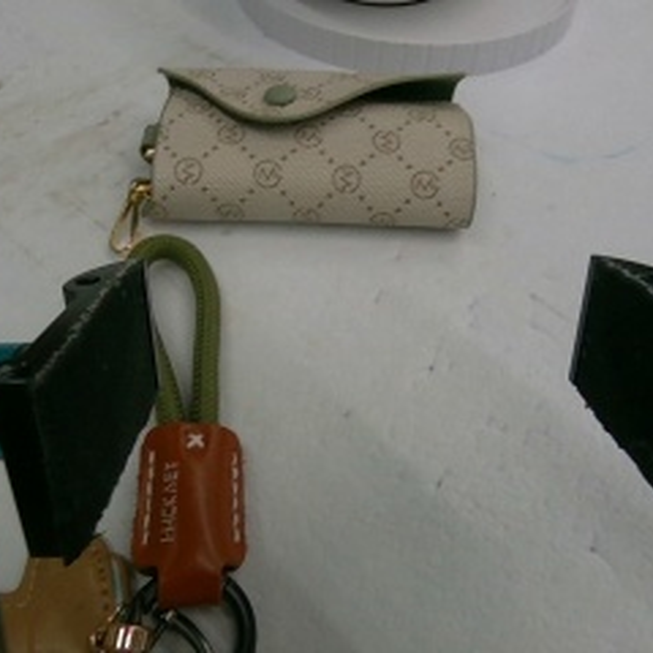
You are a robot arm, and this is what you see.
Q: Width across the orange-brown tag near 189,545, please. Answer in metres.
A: 0.023 m
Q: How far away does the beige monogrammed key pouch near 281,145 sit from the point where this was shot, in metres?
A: 0.181 m
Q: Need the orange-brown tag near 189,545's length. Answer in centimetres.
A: 3.9 cm
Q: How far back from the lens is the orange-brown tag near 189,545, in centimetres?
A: 12.3 cm
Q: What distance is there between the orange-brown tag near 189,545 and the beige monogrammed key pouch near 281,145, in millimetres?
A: 118 mm
